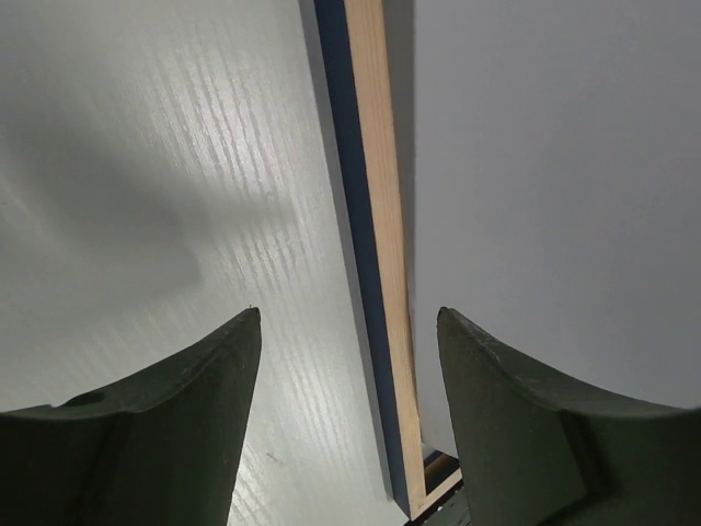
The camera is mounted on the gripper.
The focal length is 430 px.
Point column 219, row 426 appears at a camera distance of 10.2 cm.
Between point column 348, row 384 and point column 280, row 59, the one that comes first in depth is point column 280, row 59.
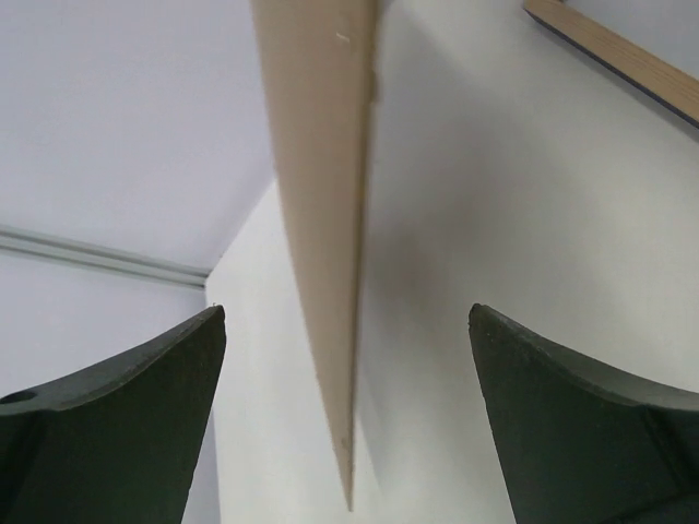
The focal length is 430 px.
Point column 641, row 108 appears at a camera distance of 25.2 cm.
Between point column 137, row 425 and point column 623, row 480, the one that comes first in depth is point column 623, row 480.
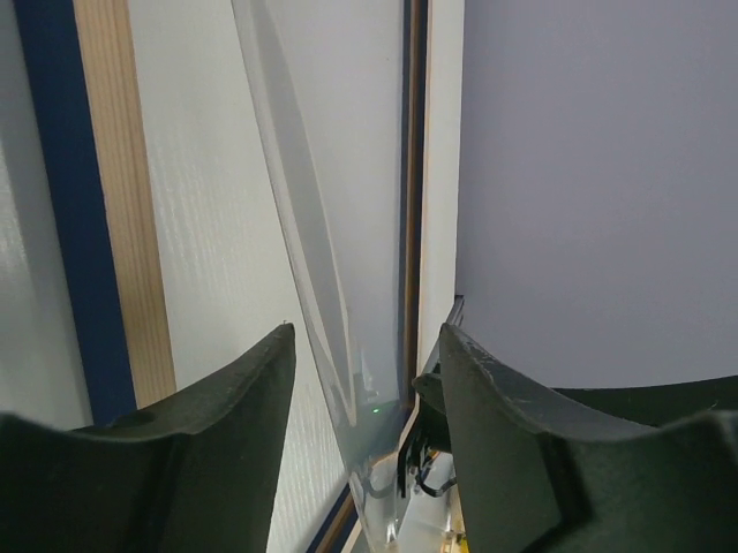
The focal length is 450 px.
Point column 313, row 298 appears at a camera distance of 25.7 cm.
Between point column 362, row 536 and point column 665, row 277, the one that comes first in depth is point column 362, row 536.
